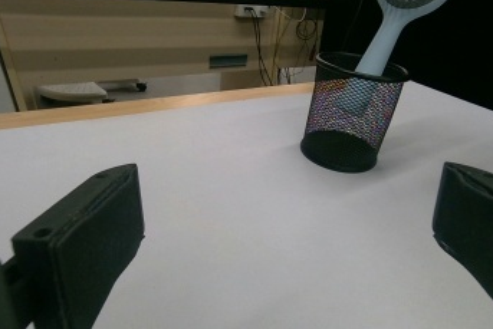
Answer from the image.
- the cup seen at [355, 96] broader than 3.2 cm
[A] No
[B] Yes
- B
- From where this photo was taken, how far away is the cup seen at [355, 96]?
[A] 28 cm
[B] 16 cm
- A
